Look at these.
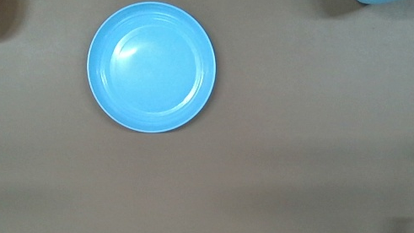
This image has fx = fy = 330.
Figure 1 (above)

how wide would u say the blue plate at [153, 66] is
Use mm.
About 203mm
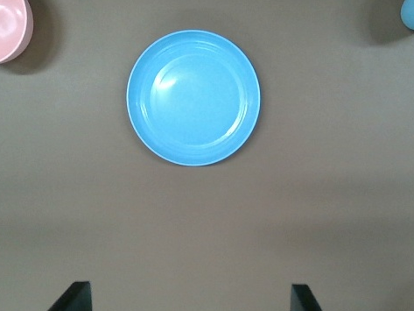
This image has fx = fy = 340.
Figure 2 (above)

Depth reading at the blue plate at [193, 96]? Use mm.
About 519mm
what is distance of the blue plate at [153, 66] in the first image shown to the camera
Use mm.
About 520mm
